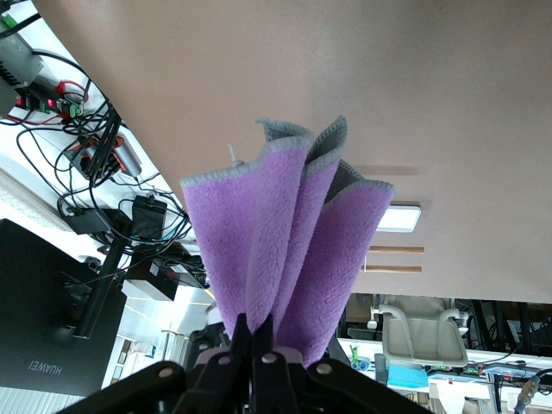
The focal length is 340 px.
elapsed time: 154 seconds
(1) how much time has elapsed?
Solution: 154 seconds
(2) How far does point x=280, y=54 lie from the point of view of this shot in mm?
Solution: 466
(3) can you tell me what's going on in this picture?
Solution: a black gripper is holding a folded purple cloth with grey edging near a plain beige surface, with a monitor, tangled cables and other workspace clutter in the background.
(4) How far is the towel at x=276, y=234 from me, looking through this camera in mm?
Solution: 139
